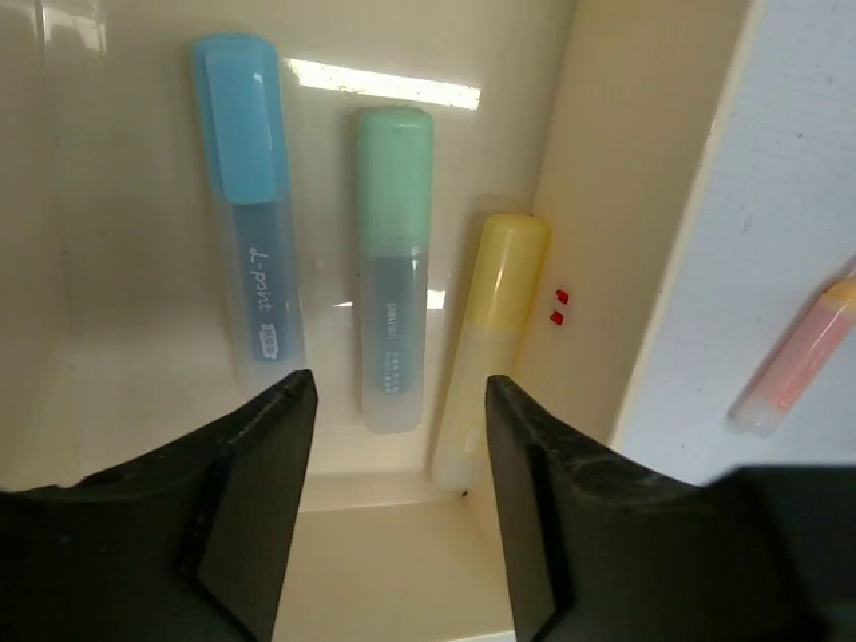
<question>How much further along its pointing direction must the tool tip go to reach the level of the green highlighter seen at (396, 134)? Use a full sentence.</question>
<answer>In the pointing direction, the distance still to close between the jaws and the green highlighter seen at (396, 134) is 6.7 cm.</answer>
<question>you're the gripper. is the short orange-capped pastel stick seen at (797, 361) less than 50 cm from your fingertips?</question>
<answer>Yes</answer>
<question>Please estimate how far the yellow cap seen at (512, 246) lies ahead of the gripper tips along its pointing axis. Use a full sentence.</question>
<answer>The axial distance from the jaws to the yellow cap seen at (512, 246) is 5.7 cm.</answer>
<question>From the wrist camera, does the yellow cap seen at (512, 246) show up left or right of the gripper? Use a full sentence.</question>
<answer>Compared with the jaws, the yellow cap seen at (512, 246) is off to the right.</answer>
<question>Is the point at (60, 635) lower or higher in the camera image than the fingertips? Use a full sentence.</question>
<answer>In the camera image, the point at (60, 635) appears lower than the fingertips.</answer>
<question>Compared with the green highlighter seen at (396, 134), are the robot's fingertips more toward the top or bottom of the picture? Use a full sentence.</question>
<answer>The robot's fingertips are nearer the bottom of the picture than the green highlighter seen at (396, 134).</answer>
